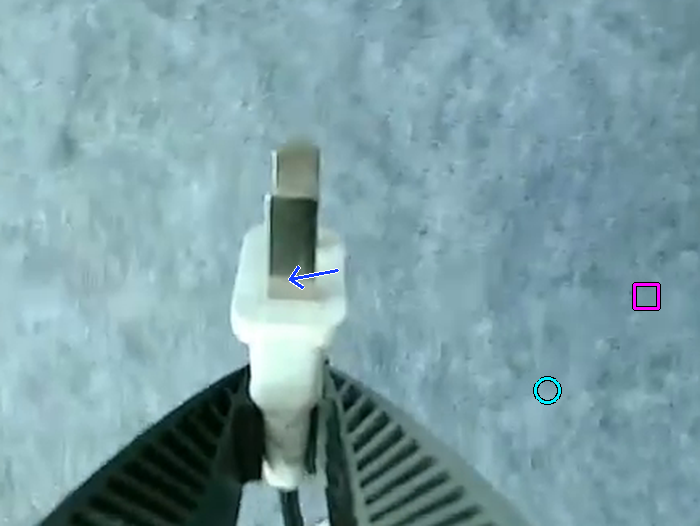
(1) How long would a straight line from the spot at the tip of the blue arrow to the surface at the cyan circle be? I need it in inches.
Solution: 4.1 in
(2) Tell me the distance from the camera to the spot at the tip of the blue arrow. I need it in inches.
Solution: 4.3 in
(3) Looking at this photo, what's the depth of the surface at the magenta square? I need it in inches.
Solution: 7.1 in
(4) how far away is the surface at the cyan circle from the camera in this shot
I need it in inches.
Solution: 7.5 in
